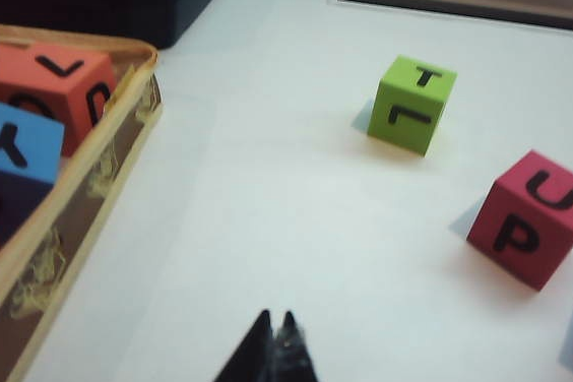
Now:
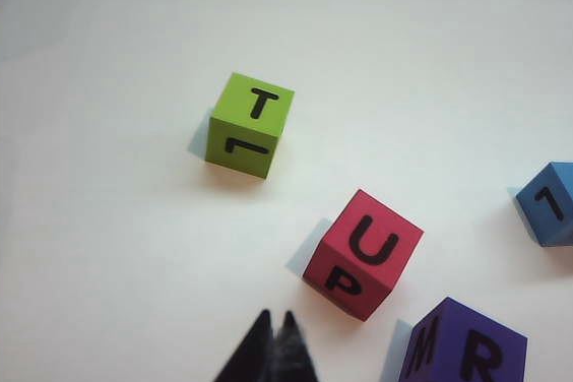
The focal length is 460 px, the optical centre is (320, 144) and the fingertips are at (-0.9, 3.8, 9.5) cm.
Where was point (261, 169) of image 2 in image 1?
[421, 144]
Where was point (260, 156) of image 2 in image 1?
[422, 128]
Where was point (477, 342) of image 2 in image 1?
out of view
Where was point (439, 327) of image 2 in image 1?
out of view
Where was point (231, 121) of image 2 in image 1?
[398, 86]
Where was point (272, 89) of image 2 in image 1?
[436, 70]
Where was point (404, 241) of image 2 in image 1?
out of view
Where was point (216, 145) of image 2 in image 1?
[380, 117]
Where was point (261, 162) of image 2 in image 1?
[422, 135]
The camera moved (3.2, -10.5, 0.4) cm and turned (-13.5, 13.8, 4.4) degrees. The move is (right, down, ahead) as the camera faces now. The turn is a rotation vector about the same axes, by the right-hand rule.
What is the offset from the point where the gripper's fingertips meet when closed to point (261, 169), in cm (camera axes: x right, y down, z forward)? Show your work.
Same point in image 1: (421, 144)
Lens distortion: small
Without the rotation = (421, 144) rotated by (13.5, -13.8, -4.4) degrees = (305, 31)
Disparity in y = 31 - 169 = -138 px
Pixels from centre = 31 - 144 = -113 px
Depth = (focal length * move down - pixels from centre * move ahead) / disparity = (460 * (-10.5) - (-113) * 0.4) / (-138) = (-4830 - (-45.2)) / (-138) = -4784.8 / (-138) = 34.7 cm
Right of the camera = (x - centre x) * depth / focal length = (261 - 320) * 34.7 / 460 = -4.5 cm
Down from the camera = (y - centre y) * depth / focal length = (169 - 144) * 34.7 / 460 = 1.9 cm
From the fingertips = (right, down, depth) - fingertips = (-4.5, 1.9, 34.7) - (-0.9, 3.8, 9.5) = (-3.6, -1.9, 25.2) cm
Between the fingers? no
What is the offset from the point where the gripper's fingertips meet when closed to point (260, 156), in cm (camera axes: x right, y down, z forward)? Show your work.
Same point in image 1: (422, 128)
Lens distortion: small
Without the rotation = (422, 128) rotated by (13.5, -13.8, -4.4) degrees = (305, 14)
Disparity in y = 14 - 156 = -142 px
Pixels from centre = 14 - 144 = -130 px
Depth = (focal length * move down - pixels from centre * move ahead) / disparity = (460 * (-10.5) - (-130) * 0.4) / (-142) = (-4830 - (-52)) / (-142) = -4778 / (-142) = 33.6 cm
Right of the camera = (x - centre x) * depth / focal length = (260 - 320) * 33.6 / 460 = -4.4 cm
Down from the camera = (y - centre y) * depth / focal length = (156 - 144) * 33.6 / 460 = 0.9 cm
From the fingertips = (right, down, depth) - fingertips = (-4.4, 0.9, 33.6) - (-0.9, 3.8, 9.5) = (-3.5, -2.9, 24.1) cm
Between the fingers? no
